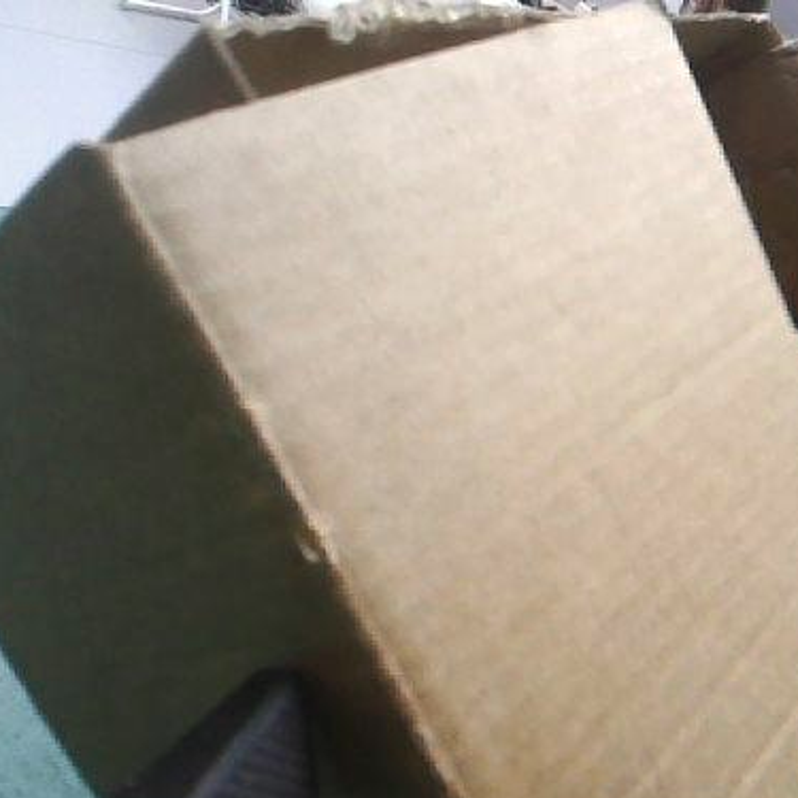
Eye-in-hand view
Q: How far is the box seen at (390, 373) laterally from where the fingertips are?
A: Left: 0.020 m
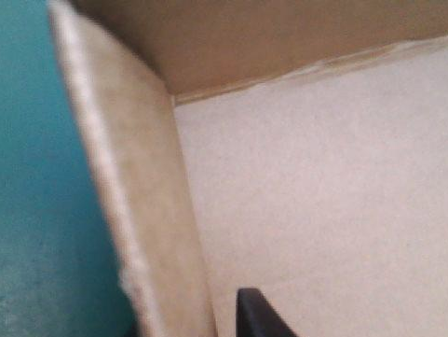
Q: How far is the box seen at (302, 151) laterally from where the fingertips are?
A: Right: 0.034 m
